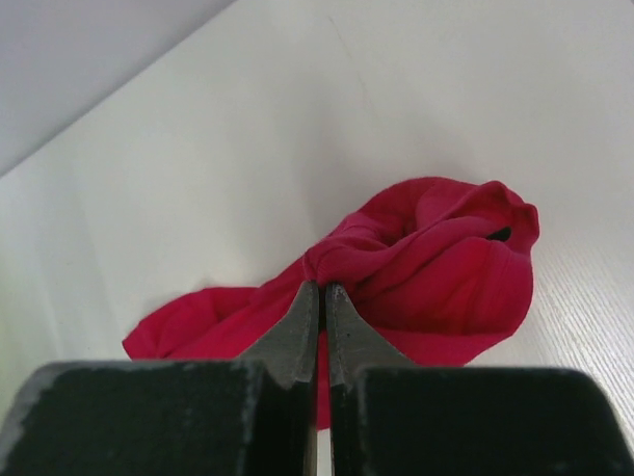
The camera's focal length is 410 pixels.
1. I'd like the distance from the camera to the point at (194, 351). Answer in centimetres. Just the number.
41
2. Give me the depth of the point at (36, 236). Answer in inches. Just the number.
22
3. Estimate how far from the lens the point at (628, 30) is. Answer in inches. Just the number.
13
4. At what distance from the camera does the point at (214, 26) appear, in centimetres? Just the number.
49
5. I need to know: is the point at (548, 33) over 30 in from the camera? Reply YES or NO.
NO.
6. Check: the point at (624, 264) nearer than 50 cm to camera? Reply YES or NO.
YES.
